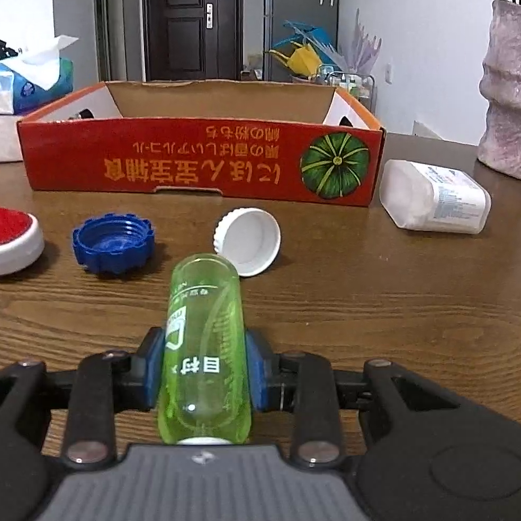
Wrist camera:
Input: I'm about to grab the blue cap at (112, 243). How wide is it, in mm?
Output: 51 mm
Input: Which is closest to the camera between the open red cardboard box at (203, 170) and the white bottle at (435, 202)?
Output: the white bottle
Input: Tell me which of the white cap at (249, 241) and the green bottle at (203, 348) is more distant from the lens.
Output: the white cap
